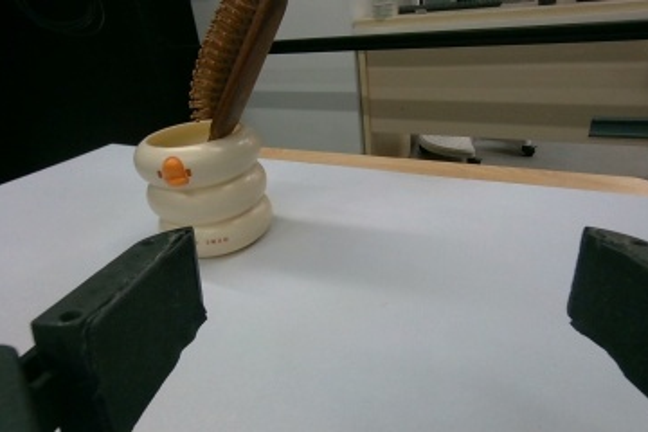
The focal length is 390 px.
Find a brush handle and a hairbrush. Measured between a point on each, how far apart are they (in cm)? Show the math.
Brush handle: pixel (249, 76), depth: about 28.9 cm
Hairbrush: pixel (243, 26), depth: about 26.6 cm
Offset in the image plane: about 2.7 cm
Depth offset = 28.9 - 26.6 = 2.3 cm
Distance = sqrt(offset in the image plane^2 + depth offset^2) = sqrt(2.7^2 + 2.3^2) = 3.5 cm
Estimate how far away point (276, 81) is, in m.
1.647
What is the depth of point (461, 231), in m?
0.342
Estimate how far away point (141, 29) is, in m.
1.397
